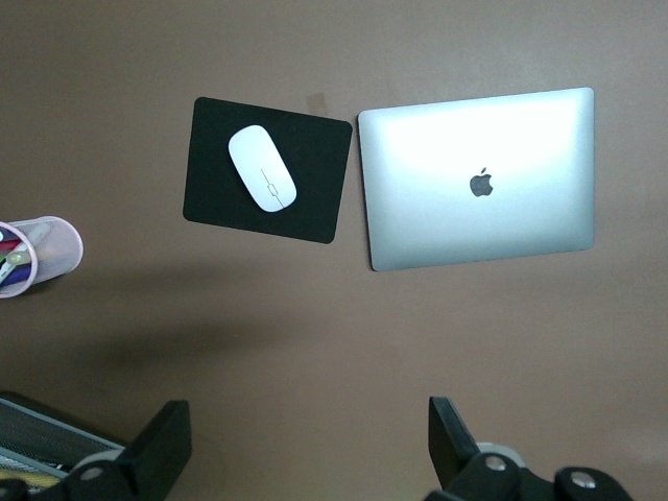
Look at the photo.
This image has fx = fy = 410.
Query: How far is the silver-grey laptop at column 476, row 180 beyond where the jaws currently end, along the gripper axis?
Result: approximately 0.377 m
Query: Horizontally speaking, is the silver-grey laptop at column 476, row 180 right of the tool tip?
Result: yes
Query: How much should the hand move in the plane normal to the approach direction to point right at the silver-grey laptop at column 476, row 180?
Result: 0.192 m to the right, 0.128 m up
